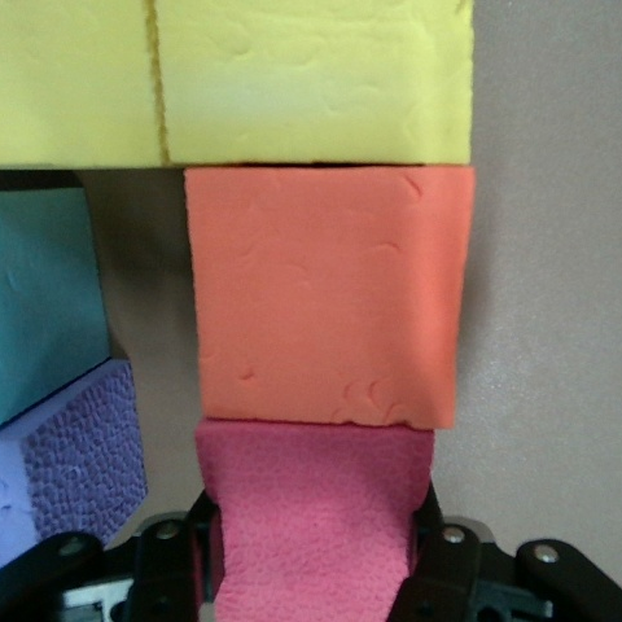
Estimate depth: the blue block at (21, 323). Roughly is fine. 14 cm
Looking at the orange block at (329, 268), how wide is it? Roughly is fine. 6 cm
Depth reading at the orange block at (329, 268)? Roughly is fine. 11 cm
